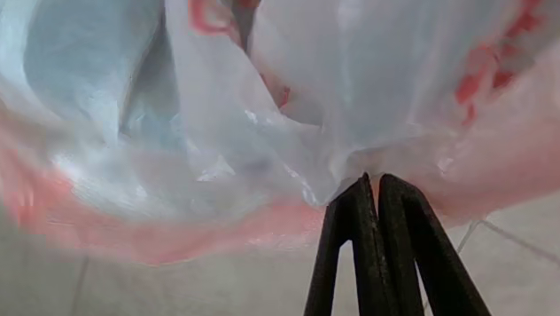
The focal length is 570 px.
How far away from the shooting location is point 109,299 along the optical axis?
57.2 centimetres

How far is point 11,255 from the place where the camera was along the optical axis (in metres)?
0.613

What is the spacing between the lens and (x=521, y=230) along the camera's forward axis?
396 millimetres

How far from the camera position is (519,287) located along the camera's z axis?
1.331 ft

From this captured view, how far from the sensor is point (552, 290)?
1.302 feet

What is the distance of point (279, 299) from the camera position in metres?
0.495

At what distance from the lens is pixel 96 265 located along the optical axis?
571mm

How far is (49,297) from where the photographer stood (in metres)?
0.606
